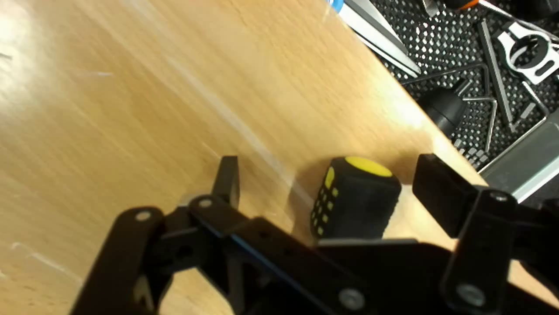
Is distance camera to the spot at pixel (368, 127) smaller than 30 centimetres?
Yes.
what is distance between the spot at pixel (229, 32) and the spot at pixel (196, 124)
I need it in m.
About 0.043 metres, straight-line.
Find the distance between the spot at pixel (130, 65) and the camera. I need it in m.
About 0.140 metres from the camera.
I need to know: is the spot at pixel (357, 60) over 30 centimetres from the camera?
No.
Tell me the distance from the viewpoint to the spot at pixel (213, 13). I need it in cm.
It's roughly 13.5 centimetres from the lens.
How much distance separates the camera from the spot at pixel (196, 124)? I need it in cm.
Around 14.9 centimetres.
